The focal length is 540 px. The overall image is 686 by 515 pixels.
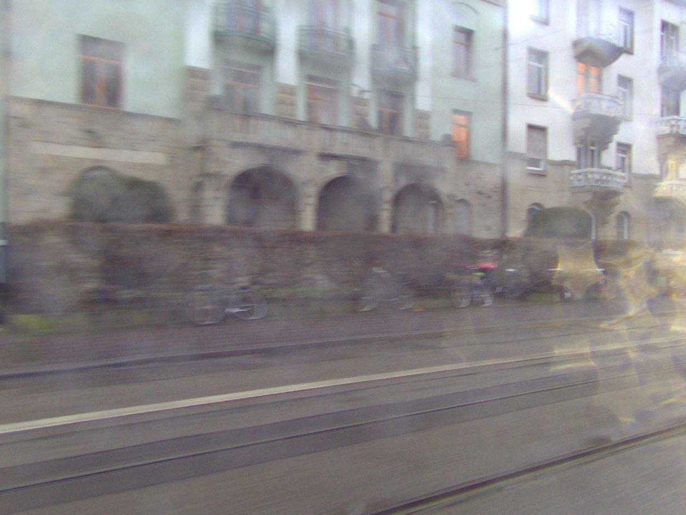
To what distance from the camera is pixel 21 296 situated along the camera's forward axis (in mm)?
9023

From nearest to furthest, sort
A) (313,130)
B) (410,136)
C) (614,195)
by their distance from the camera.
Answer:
(313,130)
(410,136)
(614,195)

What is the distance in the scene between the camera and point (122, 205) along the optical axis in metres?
11.3

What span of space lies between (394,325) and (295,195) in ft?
23.9

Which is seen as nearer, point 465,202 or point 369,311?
point 369,311

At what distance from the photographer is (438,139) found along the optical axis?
20.2 metres

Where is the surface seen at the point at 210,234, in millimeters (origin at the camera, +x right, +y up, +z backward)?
(-2786, 468, -11200)

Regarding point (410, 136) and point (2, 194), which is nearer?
point (2, 194)

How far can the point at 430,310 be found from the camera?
13417 millimetres

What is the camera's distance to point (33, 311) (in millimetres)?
9129

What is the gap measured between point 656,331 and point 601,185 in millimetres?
17895

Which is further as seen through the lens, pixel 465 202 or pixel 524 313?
pixel 465 202

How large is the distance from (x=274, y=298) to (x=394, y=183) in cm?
852

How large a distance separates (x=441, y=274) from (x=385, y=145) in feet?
17.6

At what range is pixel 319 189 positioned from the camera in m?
19.3

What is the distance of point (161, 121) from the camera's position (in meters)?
16.2

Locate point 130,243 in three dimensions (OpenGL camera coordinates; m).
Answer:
(-4.22, 0.26, -10.44)

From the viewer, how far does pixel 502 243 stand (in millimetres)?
18683

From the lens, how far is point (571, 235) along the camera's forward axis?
60.4 ft

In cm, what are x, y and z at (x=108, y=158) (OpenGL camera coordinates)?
(-688, 279, -1533)

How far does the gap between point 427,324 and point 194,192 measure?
8763 mm

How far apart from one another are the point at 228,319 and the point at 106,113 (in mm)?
8272

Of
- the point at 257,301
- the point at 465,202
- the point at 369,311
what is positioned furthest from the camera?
the point at 465,202
